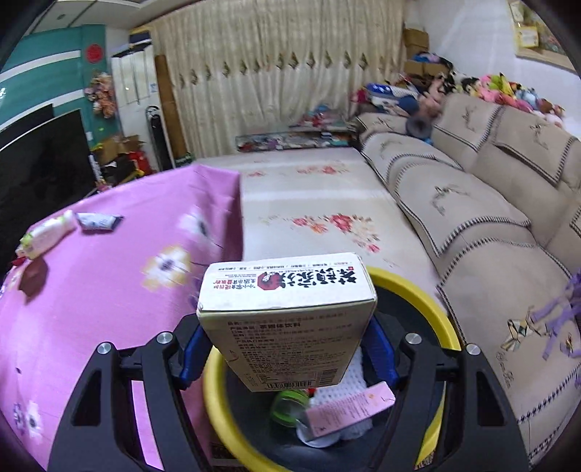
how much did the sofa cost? i can't tell the sofa's price from a photo.
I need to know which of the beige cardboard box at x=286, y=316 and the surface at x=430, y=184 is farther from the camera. The surface at x=430, y=184.
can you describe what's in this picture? a black gripper holds a printed box over a yellow-rimmed bin with some trash in it, in a living room with a cloth-covered table, a padded sofa topped with stuffed toys, and pale curtains at the back.
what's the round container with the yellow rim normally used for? it's normally used for throwing away trash.
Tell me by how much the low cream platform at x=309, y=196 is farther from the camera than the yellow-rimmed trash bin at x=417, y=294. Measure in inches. Around 45.4 inches.
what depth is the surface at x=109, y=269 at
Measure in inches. Around 7.9 inches.
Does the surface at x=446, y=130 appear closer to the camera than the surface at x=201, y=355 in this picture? No.
